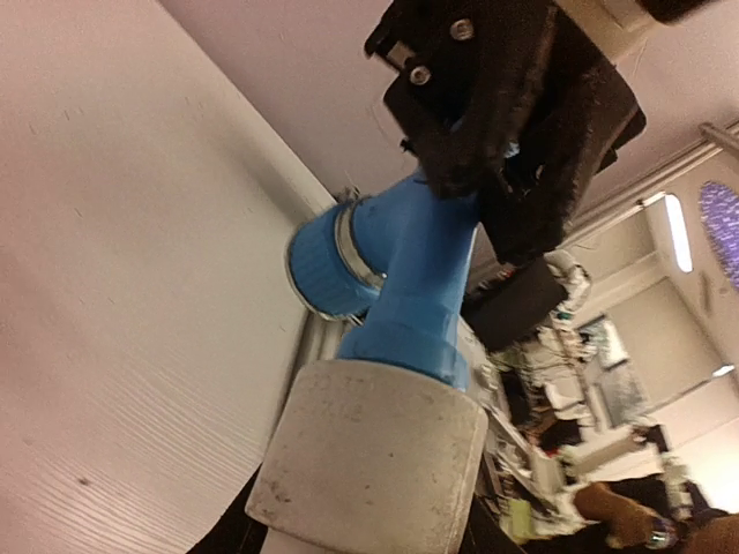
real distance the point at (x=286, y=45) to the point at (x=57, y=435) (meters):
0.635
real distance the point at (x=77, y=532) to the point at (x=613, y=218) (meters):
0.884
real distance the point at (x=232, y=157) to the point at (x=430, y=43) (meters):
0.447
depth gap the point at (x=57, y=435) vs the point at (x=430, y=43) (meters):
0.075
the point at (x=286, y=45) distance from lens (meters):
0.586
camera range to the point at (x=77, y=532) (meters):
0.162
depth reading for the point at (x=248, y=322) (meters):
0.389
lens-to-point at (x=613, y=218) distance (meters):
0.663
